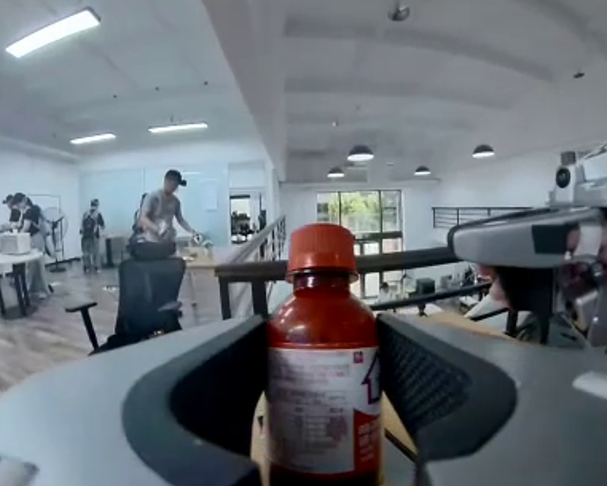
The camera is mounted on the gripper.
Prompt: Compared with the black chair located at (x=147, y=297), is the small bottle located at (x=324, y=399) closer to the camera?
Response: Yes

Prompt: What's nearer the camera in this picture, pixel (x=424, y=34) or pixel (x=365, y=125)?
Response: Pixel (x=424, y=34)

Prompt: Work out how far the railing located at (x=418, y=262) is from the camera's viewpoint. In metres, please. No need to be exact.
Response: 1.1 m

